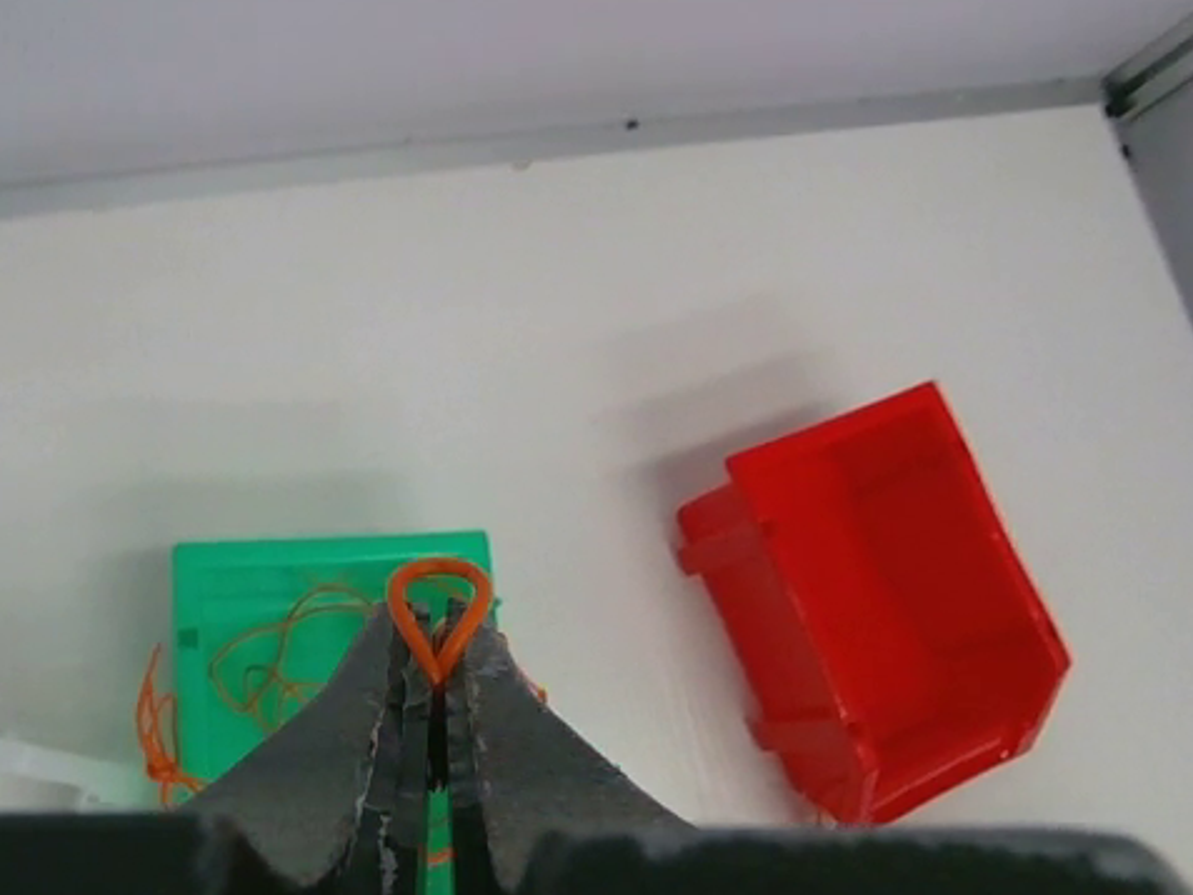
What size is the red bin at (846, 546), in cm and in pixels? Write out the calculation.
Real size: about 17.7 cm
Opposite edges: (786, 437), (954, 784)
Size in the image = sqrt((954 - 786)^2 + (784 - 437)^2) = 386 px
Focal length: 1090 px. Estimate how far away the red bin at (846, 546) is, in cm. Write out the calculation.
Depth = focal length * real size / size in the image = 1090 * 17.7 / 386 = 50.0 cm
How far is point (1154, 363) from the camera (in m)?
0.64
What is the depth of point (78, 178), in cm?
50.2
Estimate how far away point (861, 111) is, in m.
0.63
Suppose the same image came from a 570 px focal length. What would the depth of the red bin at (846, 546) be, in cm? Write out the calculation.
Depth = focal length * real size / size in the image = 570 * 17.7 / 386 = 26.1 cm
